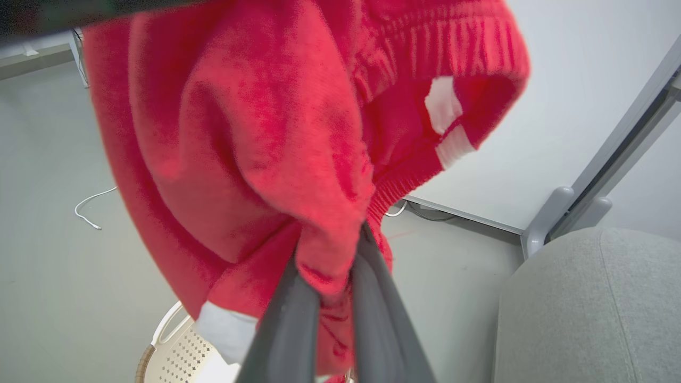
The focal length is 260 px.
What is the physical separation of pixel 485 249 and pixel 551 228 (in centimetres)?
17.0

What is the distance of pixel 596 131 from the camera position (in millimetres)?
490

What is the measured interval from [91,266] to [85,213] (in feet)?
0.763

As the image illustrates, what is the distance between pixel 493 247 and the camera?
2.437 ft

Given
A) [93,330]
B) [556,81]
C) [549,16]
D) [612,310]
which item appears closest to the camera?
[612,310]

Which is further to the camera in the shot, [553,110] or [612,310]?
[553,110]

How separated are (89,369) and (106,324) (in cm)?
8.8

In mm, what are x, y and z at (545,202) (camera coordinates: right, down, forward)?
(504, 31, 620)

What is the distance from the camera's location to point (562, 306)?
31.6 cm

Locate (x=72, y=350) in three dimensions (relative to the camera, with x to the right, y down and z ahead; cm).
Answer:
(-54.4, 32.8, 49.4)

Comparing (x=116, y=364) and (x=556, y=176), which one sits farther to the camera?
(x=556, y=176)

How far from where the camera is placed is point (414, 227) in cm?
78.8

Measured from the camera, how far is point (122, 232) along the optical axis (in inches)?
28.51

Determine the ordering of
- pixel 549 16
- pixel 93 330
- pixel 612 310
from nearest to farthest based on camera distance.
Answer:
pixel 612 310 < pixel 549 16 < pixel 93 330

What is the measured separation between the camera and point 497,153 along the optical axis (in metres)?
0.600

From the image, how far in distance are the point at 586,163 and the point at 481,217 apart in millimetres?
267

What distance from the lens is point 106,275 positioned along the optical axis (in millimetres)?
622

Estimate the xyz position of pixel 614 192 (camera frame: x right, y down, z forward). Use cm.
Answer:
(60.5, 0.5, 54.0)

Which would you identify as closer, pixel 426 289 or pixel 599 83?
pixel 599 83

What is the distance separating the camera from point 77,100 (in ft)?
4.467

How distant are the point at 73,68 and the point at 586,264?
280.4cm

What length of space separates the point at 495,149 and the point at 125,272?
945 millimetres

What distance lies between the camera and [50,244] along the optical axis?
2.229 feet
